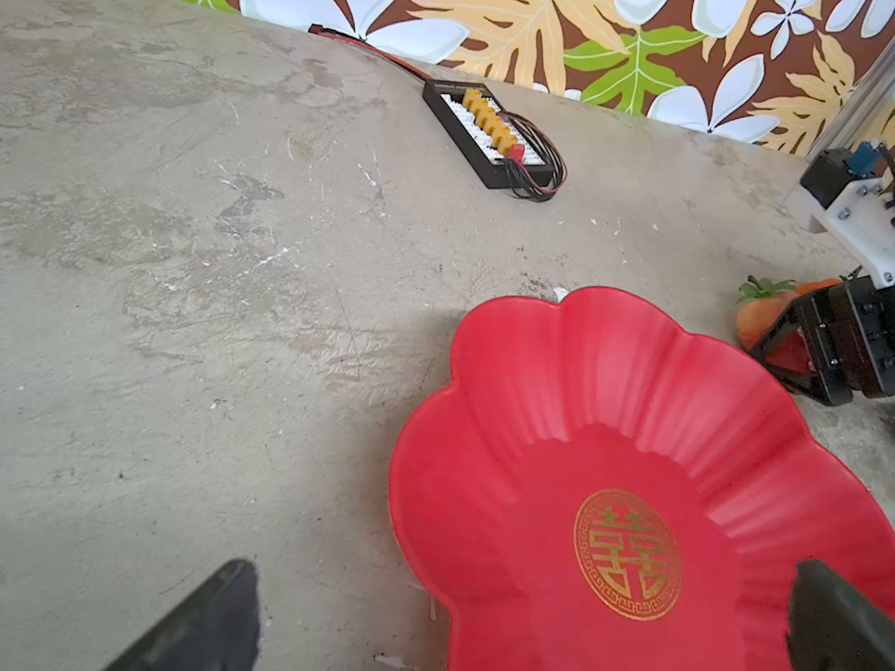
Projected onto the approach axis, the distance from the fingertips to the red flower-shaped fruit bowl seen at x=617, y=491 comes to 0.157 m.
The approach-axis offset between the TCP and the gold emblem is 0.127 m.
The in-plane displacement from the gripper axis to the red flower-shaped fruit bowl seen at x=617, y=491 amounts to 0.053 m right and 0.139 m down.
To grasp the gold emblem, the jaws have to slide right.
